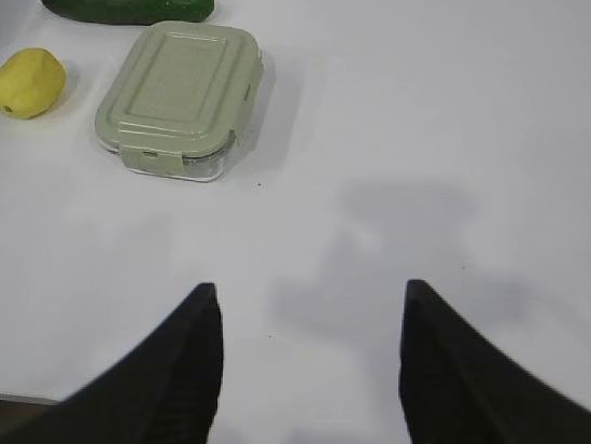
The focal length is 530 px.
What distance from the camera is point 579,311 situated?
358 mm

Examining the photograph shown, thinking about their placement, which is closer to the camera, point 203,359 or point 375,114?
point 203,359

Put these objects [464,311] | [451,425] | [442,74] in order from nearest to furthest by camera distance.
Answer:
[451,425] < [464,311] < [442,74]

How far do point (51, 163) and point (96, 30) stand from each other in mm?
172

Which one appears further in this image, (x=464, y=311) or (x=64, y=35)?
(x=64, y=35)

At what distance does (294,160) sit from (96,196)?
0.160 m

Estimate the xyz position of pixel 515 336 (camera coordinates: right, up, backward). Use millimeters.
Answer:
(145, -76, -349)

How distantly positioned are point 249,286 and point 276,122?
0.159 metres

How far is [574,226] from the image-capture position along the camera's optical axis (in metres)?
0.394

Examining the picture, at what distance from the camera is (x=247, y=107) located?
1.353ft

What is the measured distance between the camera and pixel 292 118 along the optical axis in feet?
1.526

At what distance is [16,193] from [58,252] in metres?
0.072

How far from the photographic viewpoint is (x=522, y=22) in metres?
0.527

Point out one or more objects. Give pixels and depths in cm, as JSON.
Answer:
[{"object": "lunch box", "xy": [180, 99], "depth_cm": 40.1}]

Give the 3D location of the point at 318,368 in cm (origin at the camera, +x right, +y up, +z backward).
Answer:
(1.5, -9.4, -34.3)

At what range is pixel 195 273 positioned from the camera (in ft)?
1.258

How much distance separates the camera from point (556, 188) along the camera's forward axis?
415 mm

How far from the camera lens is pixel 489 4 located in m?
0.543
